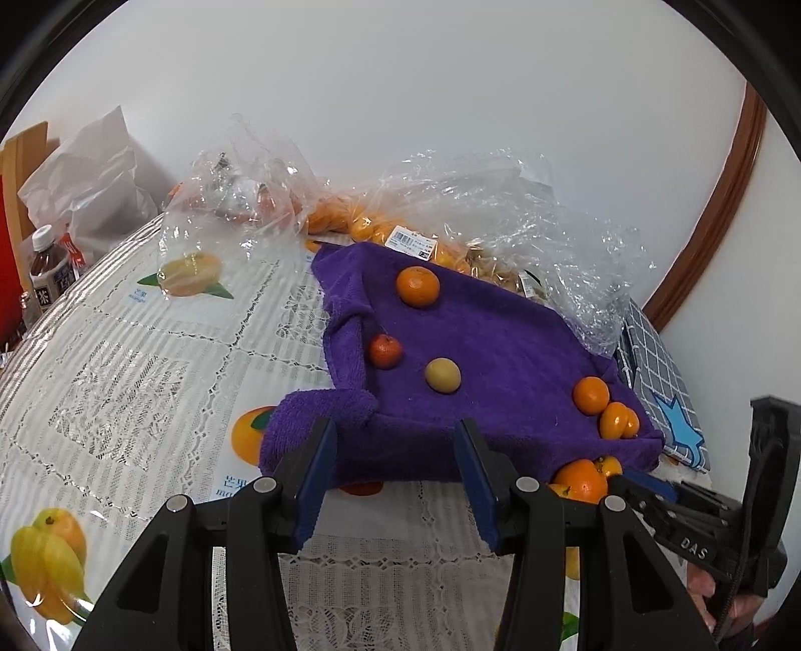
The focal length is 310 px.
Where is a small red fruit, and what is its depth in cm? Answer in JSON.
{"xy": [385, 351], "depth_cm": 20.6}
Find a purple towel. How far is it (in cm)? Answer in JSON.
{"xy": [521, 362], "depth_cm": 29.2}
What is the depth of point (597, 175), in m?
0.39
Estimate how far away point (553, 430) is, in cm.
23.2
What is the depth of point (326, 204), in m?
0.35
